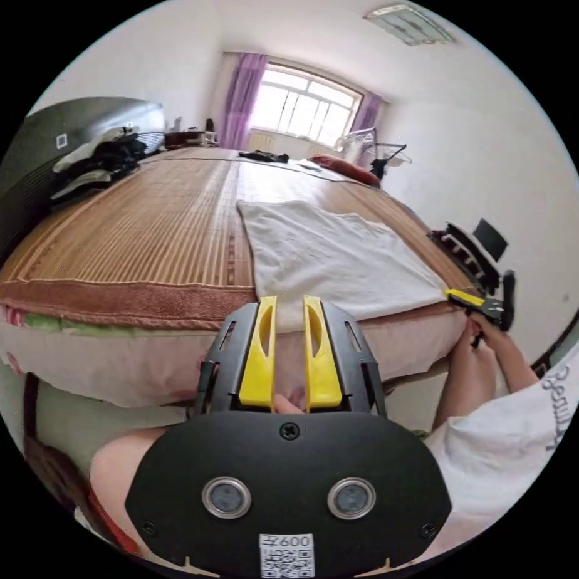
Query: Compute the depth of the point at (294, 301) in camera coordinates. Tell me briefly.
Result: The camera is separated from the point at (294, 301) by 27.2cm.
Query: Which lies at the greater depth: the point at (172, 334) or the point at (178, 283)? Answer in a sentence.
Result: Between the point at (178, 283) and the point at (172, 334), the one that lies farther from the camera is the point at (178, 283).
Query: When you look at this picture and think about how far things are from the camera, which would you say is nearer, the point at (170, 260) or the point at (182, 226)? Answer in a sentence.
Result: Measured from the camera, the closer of the point at (170, 260) and the point at (182, 226) is the point at (170, 260).
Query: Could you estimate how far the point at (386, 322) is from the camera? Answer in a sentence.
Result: By my estimate, the point at (386, 322) is 31.7cm from the camera.
